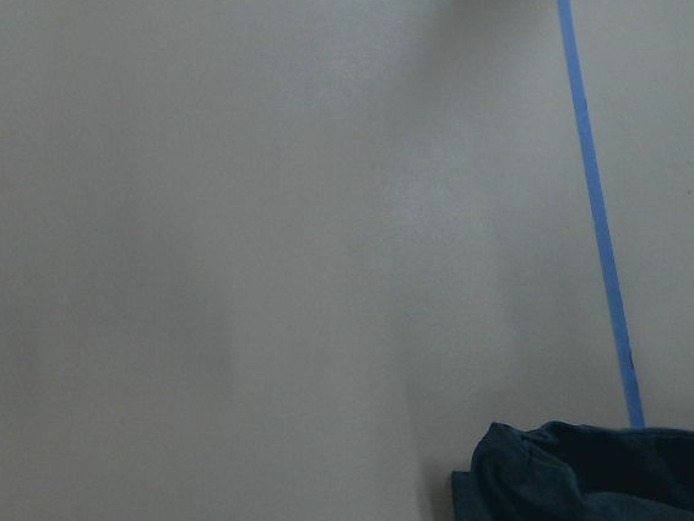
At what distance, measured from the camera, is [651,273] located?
0.344m

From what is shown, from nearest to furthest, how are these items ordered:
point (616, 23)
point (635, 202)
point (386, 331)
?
point (386, 331) → point (635, 202) → point (616, 23)

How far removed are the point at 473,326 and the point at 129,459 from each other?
17.8 centimetres

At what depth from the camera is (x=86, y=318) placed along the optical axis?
0.248 metres

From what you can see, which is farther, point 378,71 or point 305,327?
point 378,71

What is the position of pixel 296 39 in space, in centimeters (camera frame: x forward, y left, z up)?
(31.4, 2.8, 12.1)

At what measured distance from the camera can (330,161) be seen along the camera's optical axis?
30.1 cm

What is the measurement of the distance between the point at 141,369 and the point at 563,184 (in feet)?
0.836

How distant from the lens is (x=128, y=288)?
25.6 centimetres

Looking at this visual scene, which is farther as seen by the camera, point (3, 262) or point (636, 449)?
point (636, 449)

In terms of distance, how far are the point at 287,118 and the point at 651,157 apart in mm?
234

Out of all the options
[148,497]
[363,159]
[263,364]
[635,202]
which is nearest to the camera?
[148,497]

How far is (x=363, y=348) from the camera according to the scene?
11.05 inches

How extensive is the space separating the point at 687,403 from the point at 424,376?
0.162 meters

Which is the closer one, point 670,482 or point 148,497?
point 148,497

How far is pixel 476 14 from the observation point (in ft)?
1.162

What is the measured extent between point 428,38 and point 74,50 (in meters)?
0.194

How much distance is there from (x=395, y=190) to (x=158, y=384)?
0.507ft

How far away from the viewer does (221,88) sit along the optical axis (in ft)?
0.963

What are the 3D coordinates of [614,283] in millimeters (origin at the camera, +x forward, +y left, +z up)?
(334, -155, -14)

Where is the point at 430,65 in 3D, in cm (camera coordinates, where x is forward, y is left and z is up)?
(33.4, -4.9, 11.3)

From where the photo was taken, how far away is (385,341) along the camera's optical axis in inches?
11.22

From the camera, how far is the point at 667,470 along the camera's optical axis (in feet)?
0.967
